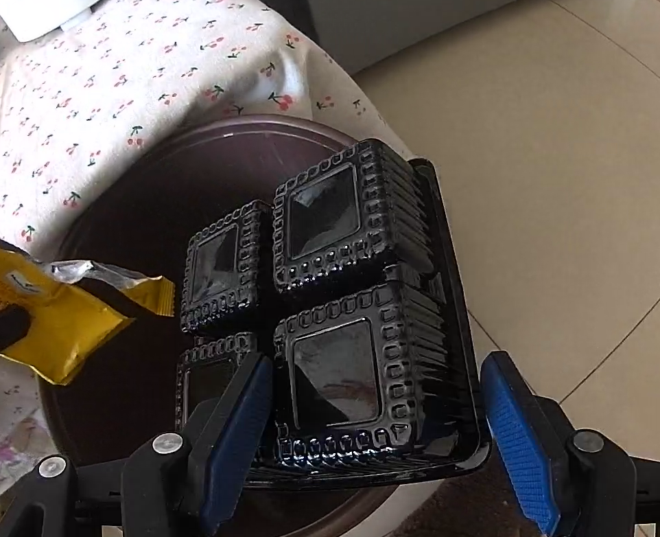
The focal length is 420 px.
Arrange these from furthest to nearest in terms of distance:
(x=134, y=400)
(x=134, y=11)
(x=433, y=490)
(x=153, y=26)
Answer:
(x=433, y=490)
(x=134, y=11)
(x=153, y=26)
(x=134, y=400)

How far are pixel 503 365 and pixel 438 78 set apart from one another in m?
0.614

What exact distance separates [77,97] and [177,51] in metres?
0.096

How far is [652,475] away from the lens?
5.8cm

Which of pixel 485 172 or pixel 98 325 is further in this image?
pixel 485 172

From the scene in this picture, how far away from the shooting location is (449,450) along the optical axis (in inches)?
3.89

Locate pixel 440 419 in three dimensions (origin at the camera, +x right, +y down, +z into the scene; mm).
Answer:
(27, 38, 98)

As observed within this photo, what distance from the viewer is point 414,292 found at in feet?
0.374

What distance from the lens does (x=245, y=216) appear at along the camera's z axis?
0.161m

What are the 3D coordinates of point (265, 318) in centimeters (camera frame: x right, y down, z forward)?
(-2.2, 1.7, 14.3)

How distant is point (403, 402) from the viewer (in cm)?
9.5

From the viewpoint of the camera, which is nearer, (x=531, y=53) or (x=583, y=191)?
(x=583, y=191)

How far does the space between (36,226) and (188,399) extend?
0.175 metres

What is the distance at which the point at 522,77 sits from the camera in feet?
1.896

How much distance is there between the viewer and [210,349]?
14.5 centimetres

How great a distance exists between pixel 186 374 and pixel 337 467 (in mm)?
74

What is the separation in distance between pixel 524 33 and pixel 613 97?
0.204 m

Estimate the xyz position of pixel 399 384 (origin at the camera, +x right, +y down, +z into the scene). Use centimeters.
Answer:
(1.6, 2.8, 9.8)

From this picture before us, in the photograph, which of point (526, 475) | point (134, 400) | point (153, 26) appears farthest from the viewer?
point (153, 26)

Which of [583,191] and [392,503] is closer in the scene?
[392,503]

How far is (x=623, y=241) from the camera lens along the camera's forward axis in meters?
0.454

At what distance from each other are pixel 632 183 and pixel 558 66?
24.7 centimetres

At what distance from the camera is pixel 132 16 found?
33.1cm
